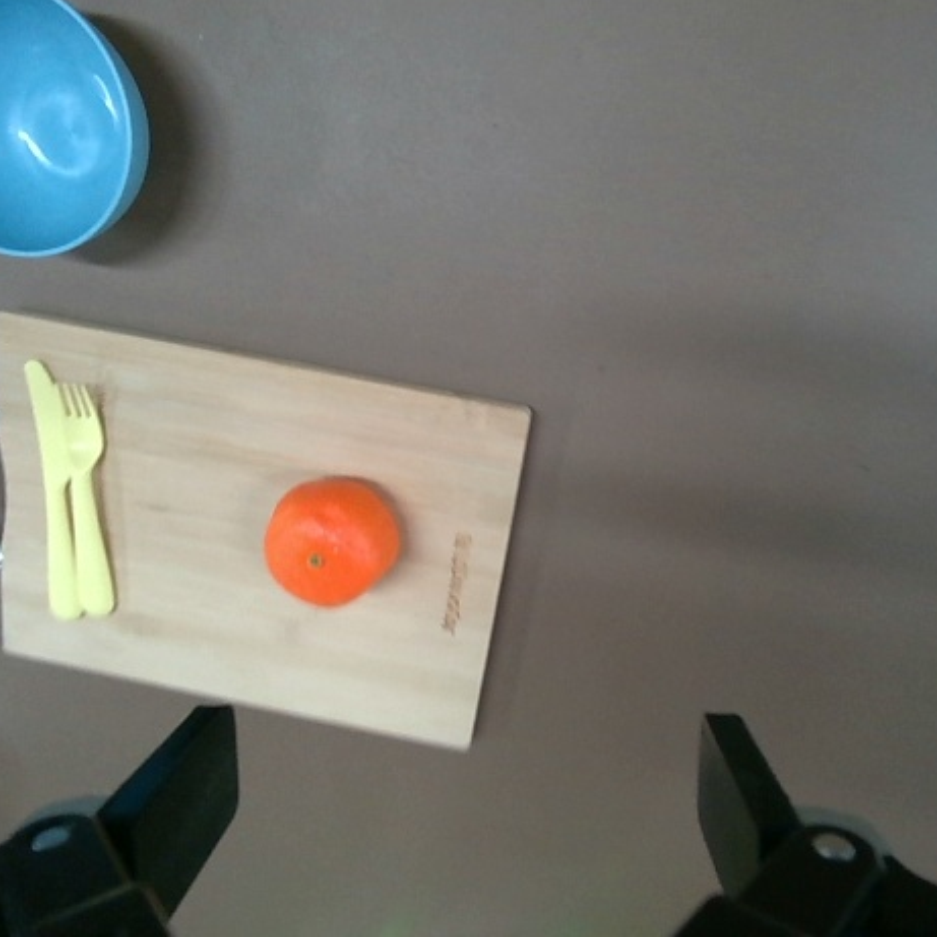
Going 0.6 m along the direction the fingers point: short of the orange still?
No
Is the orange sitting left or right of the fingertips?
Left, no doubt.
